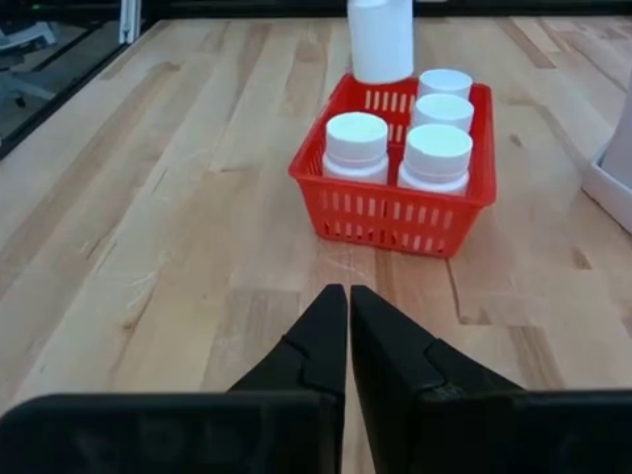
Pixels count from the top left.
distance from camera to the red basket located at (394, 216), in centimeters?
24.1
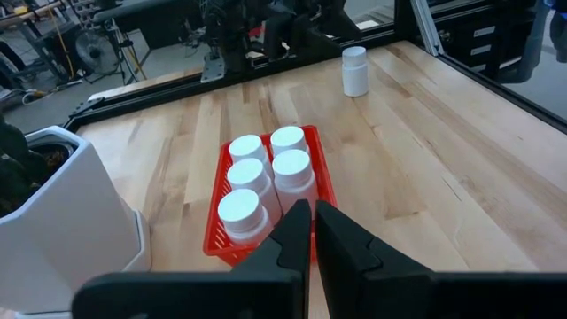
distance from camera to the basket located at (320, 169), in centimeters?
29.0
